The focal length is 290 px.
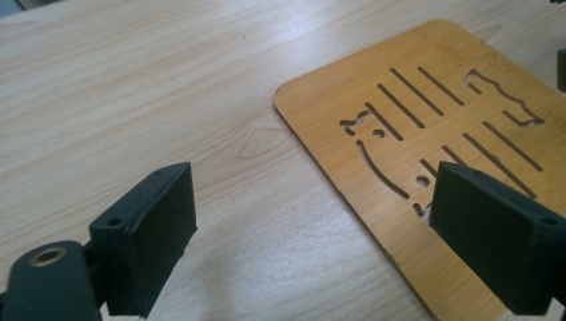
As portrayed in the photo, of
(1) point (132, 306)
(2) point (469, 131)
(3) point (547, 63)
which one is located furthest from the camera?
(3) point (547, 63)

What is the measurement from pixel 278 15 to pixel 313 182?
0.131 m

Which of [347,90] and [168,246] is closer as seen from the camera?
[168,246]

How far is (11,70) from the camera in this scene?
173 mm

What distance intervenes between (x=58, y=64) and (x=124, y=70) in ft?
0.139

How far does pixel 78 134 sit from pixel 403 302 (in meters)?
0.172

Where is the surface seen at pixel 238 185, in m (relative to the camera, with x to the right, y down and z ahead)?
(-0.021, 0.012, 0.135)

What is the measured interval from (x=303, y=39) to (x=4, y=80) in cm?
18.0

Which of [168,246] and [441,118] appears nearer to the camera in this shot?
[168,246]

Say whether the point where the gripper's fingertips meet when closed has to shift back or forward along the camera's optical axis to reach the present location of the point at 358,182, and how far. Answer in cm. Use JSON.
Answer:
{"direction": "forward", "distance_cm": 2.1}

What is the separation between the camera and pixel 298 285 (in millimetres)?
113

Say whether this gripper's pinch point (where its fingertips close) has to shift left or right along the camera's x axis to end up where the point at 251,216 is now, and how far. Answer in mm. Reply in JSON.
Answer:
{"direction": "left", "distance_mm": 24}

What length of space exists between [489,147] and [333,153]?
0.078 meters

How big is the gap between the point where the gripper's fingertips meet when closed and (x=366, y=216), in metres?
0.034

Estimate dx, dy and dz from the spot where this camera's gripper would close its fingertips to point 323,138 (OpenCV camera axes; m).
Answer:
(0.010, -0.018, 0.033)

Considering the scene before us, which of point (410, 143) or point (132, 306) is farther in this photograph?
point (410, 143)

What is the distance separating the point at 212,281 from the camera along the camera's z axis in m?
0.114

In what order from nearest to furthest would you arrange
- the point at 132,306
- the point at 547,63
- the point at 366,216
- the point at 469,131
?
the point at 132,306 → the point at 366,216 → the point at 469,131 → the point at 547,63

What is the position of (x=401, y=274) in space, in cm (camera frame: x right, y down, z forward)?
(4.6, 4.5, 11.4)

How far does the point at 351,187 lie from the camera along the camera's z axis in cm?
13.3

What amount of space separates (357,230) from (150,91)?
0.441ft

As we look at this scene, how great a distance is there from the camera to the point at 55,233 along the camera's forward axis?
0.124 meters

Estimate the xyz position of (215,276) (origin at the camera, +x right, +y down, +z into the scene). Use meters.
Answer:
(-0.027, 0.046, 0.115)

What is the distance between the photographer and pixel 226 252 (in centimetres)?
12.0

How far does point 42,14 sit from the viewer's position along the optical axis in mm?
201

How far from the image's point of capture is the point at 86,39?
0.188 m

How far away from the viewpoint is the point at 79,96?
163 millimetres
